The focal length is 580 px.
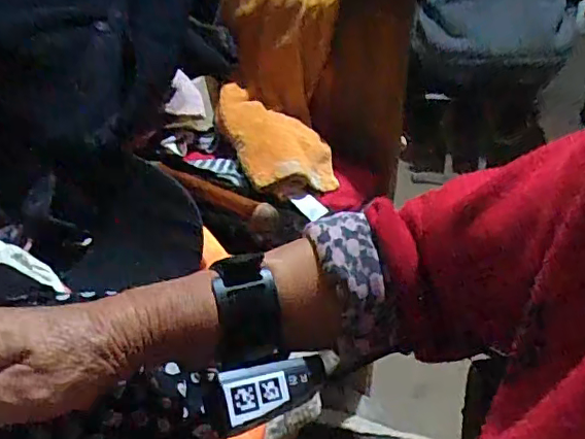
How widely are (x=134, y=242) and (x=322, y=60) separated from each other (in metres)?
0.383

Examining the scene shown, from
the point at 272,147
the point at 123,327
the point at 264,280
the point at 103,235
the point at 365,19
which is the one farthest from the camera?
the point at 365,19

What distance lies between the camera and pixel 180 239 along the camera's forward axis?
52.6 centimetres

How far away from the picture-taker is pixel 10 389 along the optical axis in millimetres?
272

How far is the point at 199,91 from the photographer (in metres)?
0.650

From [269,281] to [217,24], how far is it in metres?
0.450

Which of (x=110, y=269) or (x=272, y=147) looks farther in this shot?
(x=272, y=147)

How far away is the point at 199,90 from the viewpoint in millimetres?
653

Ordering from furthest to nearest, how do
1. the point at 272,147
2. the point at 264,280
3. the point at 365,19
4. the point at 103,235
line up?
1. the point at 365,19
2. the point at 272,147
3. the point at 103,235
4. the point at 264,280

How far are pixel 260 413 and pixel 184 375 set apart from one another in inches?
3.69

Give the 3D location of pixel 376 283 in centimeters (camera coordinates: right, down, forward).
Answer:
(5.0, 3.8, 34.3)

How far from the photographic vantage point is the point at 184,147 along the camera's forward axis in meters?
0.683

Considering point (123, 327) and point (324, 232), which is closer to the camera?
point (123, 327)

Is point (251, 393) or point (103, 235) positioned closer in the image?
point (251, 393)

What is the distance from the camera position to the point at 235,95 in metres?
0.696

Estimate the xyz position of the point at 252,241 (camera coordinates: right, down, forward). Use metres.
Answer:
(-0.037, 0.021, 0.547)

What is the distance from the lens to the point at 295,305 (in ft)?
1.107

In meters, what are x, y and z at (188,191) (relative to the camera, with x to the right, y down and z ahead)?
(-0.095, -0.026, 0.531)

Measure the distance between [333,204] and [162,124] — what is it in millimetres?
218

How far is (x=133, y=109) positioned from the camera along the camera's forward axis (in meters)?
0.649

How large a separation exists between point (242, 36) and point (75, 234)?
346mm

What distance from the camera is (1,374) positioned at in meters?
0.271

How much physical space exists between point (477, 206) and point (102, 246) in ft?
1.087
